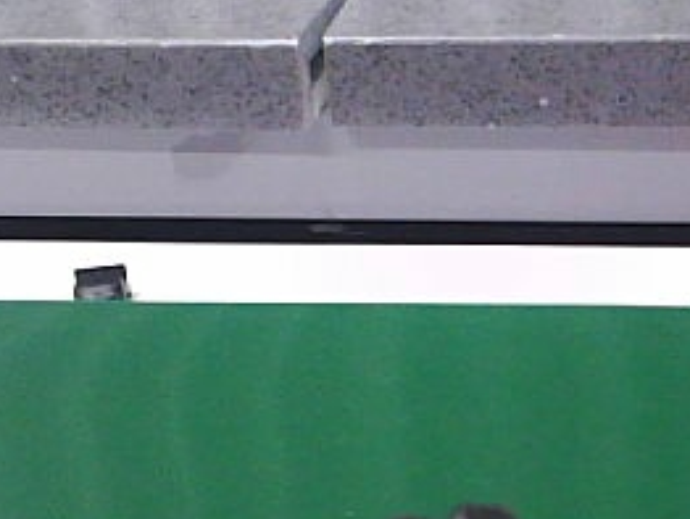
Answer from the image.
Q: Check whether the distance from the camera to the spot at (649, 372) exceeds 500 mm.
A: No
Q: Along the viewing direction, how far away is the spot at (190, 509)?
A: 305 mm.
Q: Which has the larger depth value, the spot at (377, 159) or the spot at (351, 401)?
A: The spot at (377, 159).
Q: Camera distance of the spot at (385, 462)?
A: 315 mm or so.
Q: Compute the depth of the spot at (412, 119) in camera coordinates.
A: The spot at (412, 119) sits about 536 mm away.
